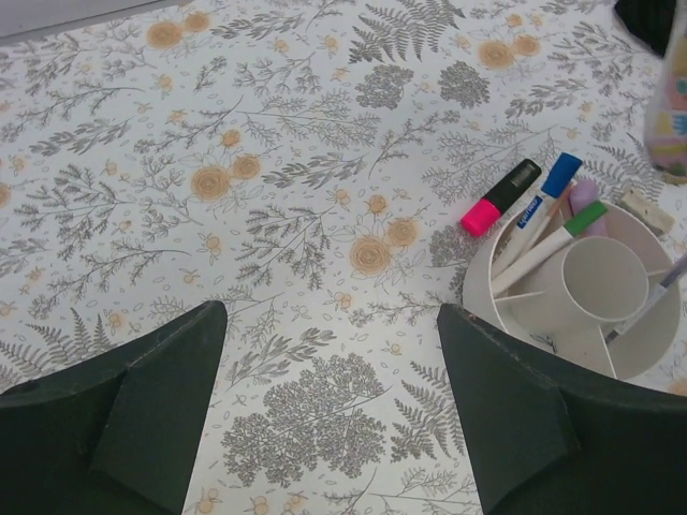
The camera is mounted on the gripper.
> What's the distance to pixel (x=75, y=343) from the camera position? Roughly is fine.
That's 393mm.
> Depth-wise, pixel (x=39, y=373) or pixel (x=622, y=441): which comes first?
pixel (x=622, y=441)
> From where this photo was taken, how far away is pixel (x=464, y=411)? Roughly is fine.
About 122mm from the camera.
